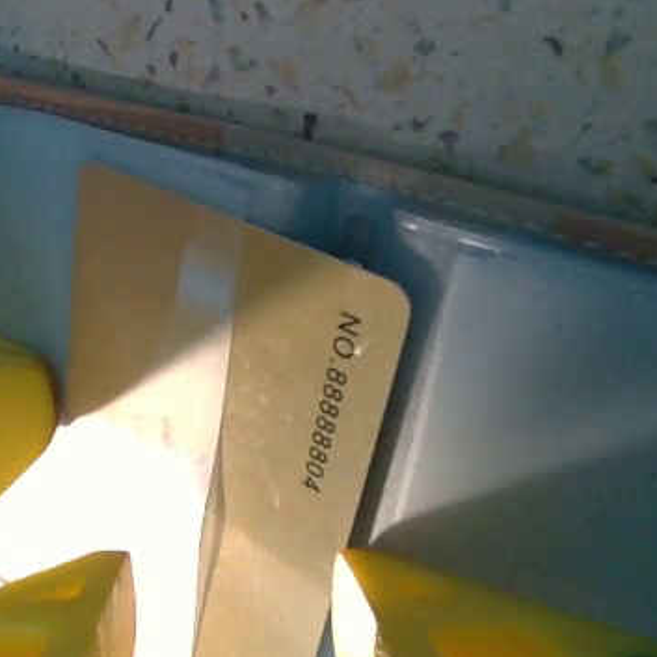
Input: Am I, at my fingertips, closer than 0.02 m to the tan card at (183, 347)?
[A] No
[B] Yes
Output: [A]
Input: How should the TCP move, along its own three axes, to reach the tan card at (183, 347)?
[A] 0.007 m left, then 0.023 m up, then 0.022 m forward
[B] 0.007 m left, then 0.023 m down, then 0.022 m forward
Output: [A]
